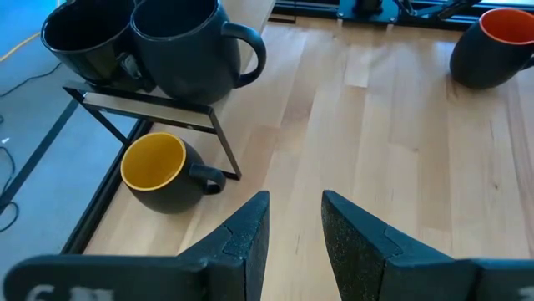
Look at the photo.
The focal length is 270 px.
How much left-right adjustment before the fingers are lined up with the black mug at (177, 58)? A rough figure will do. -> Left by 10 centimetres
If I wanted my jaws lined up with the yellow lip at (153, 162), how far would I slide sideways? A rough figure will do. -> Left by 18 centimetres
how far do I still have to push forward to be even with the black mug at (177, 58)
A rough figure will do. -> 17 centimetres
What is the forward (approach-axis) distance from the jaw tips to the yellow lip at (153, 162)? A rough figure will do. -> 27 centimetres
In the eye-in-hand camera, how far vertically is the black mug at (177, 58) from the gripper's approach line? A rough figure will do. -> Up by 5 centimetres
